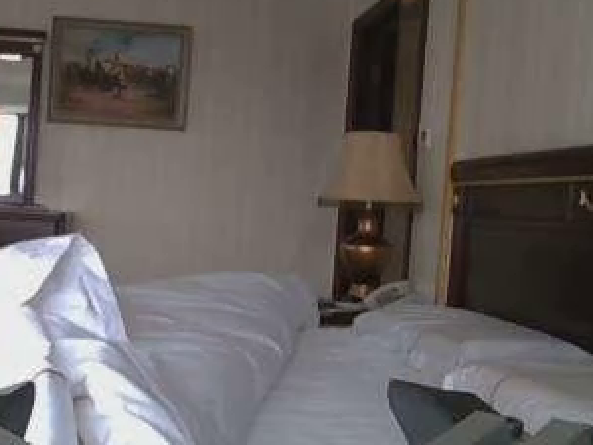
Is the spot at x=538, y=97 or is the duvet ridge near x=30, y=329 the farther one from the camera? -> the spot at x=538, y=97
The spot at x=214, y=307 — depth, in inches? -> 64.3 inches
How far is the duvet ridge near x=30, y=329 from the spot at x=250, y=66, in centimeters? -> 365.1 centimeters
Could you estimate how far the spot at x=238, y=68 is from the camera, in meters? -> 4.454 meters
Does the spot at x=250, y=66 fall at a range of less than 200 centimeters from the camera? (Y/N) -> N
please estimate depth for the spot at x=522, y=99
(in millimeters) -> 2599 millimeters
